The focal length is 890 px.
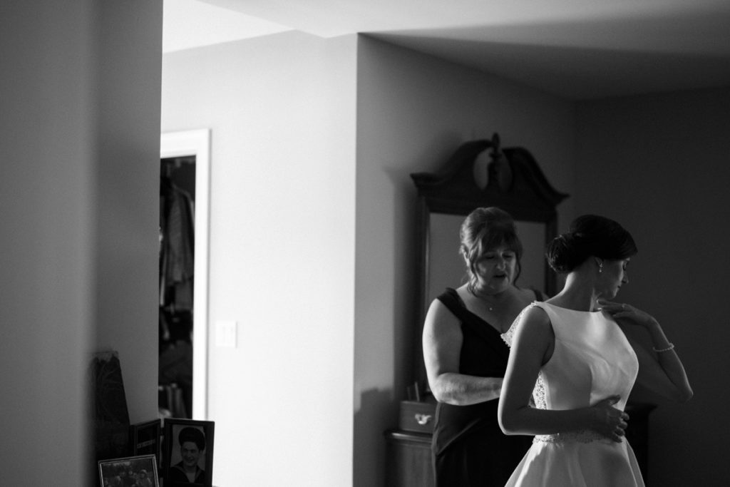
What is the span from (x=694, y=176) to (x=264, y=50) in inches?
92.0

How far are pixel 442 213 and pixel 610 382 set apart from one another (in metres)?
1.89

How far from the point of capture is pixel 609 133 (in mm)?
4906

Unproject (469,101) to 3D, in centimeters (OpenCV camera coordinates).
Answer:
(49, -67, 419)

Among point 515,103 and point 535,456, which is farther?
point 515,103

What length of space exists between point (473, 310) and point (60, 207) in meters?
1.27

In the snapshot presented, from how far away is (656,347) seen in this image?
2.19 metres

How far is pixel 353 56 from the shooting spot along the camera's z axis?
354 cm

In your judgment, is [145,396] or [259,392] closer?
[145,396]

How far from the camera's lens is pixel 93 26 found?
2.46 metres

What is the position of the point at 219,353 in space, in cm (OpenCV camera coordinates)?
(-64, 48, 393)

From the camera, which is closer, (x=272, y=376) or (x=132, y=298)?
(x=132, y=298)

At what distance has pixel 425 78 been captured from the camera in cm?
390

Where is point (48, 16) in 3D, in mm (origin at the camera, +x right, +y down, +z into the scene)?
(-817, -588, 2309)

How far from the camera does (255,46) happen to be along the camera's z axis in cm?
385

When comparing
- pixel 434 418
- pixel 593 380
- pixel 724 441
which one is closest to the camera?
pixel 593 380

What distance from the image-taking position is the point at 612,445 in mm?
2068

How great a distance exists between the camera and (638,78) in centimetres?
439

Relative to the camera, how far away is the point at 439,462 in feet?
9.20

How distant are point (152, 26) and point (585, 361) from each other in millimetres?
1593

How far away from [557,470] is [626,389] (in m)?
0.25

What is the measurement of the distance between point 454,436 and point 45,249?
1.33m

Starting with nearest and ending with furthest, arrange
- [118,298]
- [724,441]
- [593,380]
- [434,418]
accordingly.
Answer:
[593,380] < [118,298] < [434,418] < [724,441]
